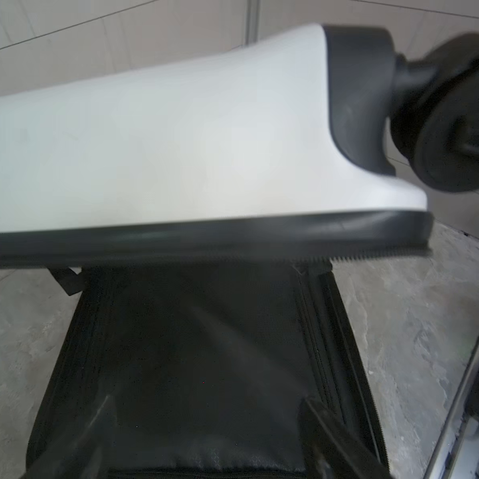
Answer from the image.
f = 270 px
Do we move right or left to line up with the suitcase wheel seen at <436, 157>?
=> right
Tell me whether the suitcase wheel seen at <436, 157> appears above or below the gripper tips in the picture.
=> above
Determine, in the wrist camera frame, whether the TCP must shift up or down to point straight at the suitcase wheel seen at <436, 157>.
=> up
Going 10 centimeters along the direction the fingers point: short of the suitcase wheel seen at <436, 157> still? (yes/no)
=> no
